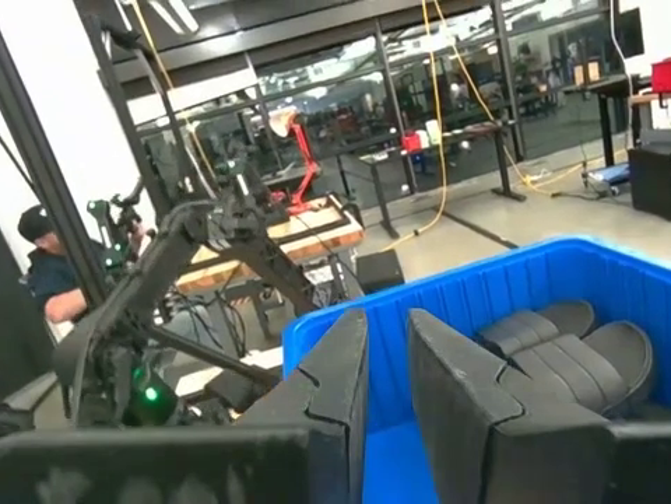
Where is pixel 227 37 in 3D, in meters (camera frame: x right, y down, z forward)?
(-1.188, -2.364, 5.018)

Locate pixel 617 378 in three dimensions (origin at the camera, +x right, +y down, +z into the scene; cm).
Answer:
(28.0, 12.6, 43.8)

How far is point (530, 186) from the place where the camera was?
4.975 meters

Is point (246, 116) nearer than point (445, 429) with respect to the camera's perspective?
No

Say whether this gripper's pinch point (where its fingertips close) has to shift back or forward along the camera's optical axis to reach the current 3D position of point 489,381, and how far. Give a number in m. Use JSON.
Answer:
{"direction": "back", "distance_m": 0.040}

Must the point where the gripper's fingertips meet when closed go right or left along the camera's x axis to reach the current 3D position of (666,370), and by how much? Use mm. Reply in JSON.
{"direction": "right", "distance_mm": 356}

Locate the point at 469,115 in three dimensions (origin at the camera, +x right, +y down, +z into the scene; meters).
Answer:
(1.560, -1.590, 5.223)

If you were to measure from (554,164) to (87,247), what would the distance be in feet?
17.949

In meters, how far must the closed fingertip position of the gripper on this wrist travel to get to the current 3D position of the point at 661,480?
0.075

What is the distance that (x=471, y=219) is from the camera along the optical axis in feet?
14.805

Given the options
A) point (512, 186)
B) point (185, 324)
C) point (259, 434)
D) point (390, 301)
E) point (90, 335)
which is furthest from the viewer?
point (512, 186)

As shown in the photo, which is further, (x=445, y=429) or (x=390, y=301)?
(x=390, y=301)

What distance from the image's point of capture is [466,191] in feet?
17.711

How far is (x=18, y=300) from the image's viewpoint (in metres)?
3.491

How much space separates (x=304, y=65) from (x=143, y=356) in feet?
16.903

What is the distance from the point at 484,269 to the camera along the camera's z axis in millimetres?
633

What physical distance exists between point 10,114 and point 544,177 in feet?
17.517

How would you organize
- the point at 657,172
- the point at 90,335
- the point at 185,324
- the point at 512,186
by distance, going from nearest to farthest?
the point at 90,335
the point at 185,324
the point at 657,172
the point at 512,186

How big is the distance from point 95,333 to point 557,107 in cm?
576.6

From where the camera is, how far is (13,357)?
341.1 centimetres

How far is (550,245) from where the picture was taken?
636mm

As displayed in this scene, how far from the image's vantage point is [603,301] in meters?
0.579

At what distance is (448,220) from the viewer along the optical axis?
15.432 feet

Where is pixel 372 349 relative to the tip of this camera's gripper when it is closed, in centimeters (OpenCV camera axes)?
(3.7, 11.6, 52.1)

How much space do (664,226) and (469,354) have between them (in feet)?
12.767

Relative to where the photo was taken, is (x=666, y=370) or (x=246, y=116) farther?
(x=246, y=116)

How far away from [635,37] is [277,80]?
138.27 inches
